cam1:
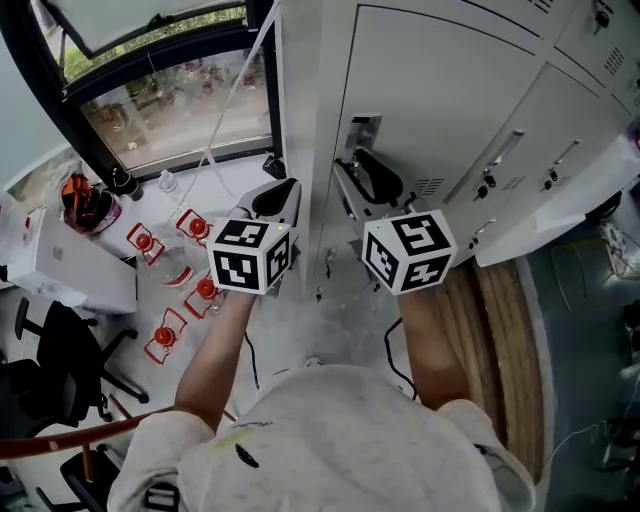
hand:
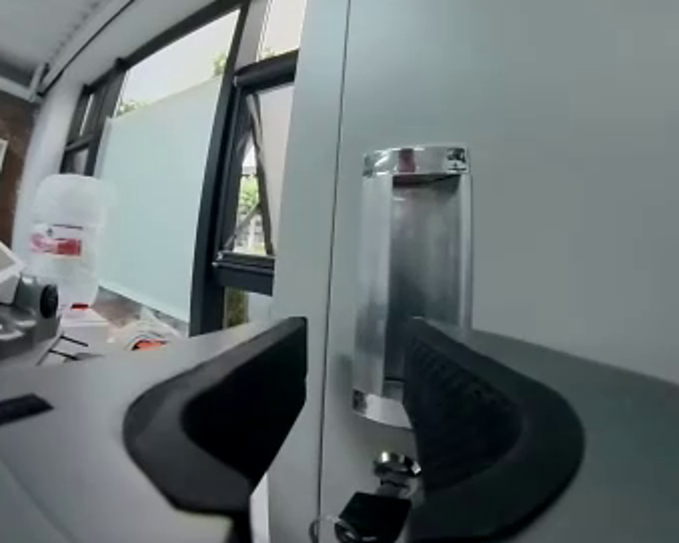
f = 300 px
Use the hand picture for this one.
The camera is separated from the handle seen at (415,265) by twelve centimetres.
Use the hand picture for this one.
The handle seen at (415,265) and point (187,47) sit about two hundred eighteen centimetres from each other.
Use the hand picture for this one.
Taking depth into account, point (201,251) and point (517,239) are one hundred twenty-two centimetres apart.
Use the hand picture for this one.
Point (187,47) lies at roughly one hundred forty-six centimetres from the camera.
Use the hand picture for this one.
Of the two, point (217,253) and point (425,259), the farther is point (217,253).
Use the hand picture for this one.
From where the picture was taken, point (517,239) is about nine centimetres away.
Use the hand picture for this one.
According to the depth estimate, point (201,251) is one hundred fifteen centimetres from the camera.
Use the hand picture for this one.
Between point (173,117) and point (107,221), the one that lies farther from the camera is point (173,117).
